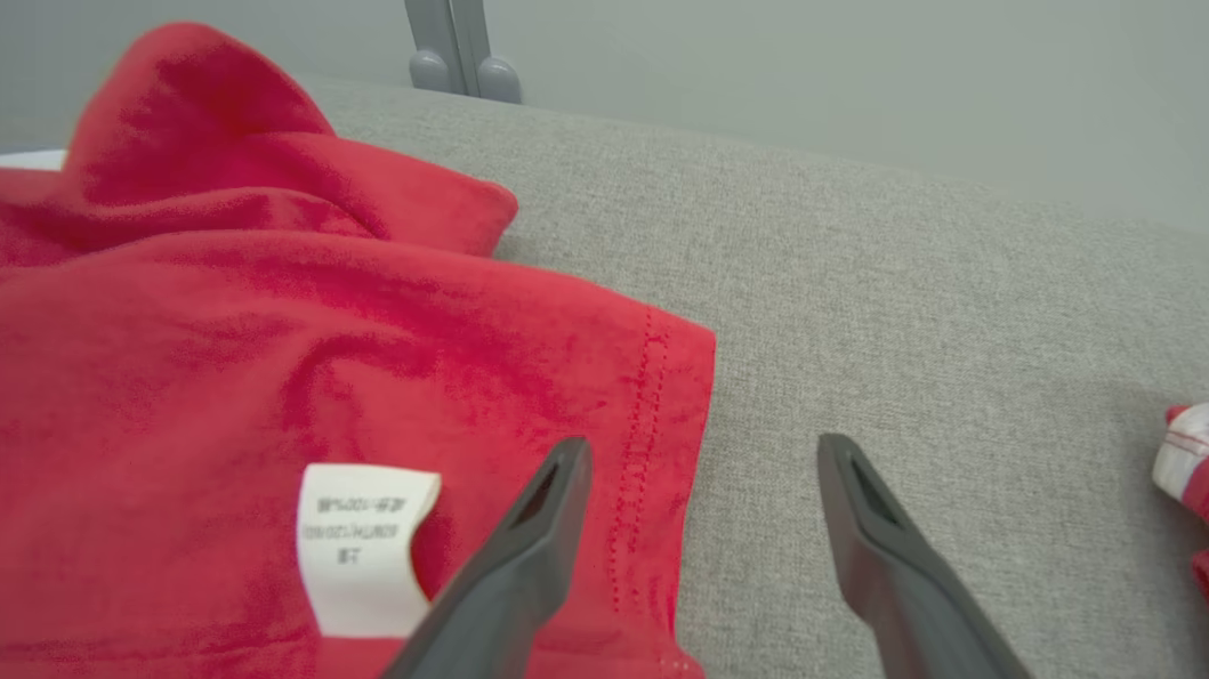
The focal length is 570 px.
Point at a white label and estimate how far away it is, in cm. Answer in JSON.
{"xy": [364, 504], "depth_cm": 9.5}
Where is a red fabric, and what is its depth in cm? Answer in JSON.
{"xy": [242, 316], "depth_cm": 10.1}
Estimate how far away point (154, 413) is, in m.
0.095
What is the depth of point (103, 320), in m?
0.093
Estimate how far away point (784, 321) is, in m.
0.193
